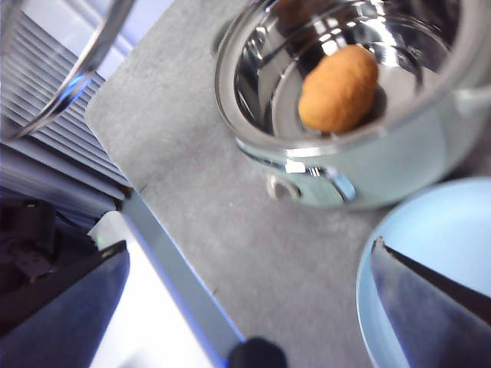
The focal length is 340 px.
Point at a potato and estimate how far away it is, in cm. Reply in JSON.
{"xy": [340, 87], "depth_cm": 30.9}
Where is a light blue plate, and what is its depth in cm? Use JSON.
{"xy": [440, 228], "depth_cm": 31.3}
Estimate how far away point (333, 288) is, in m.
0.343
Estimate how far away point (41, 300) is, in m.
0.085
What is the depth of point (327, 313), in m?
0.337
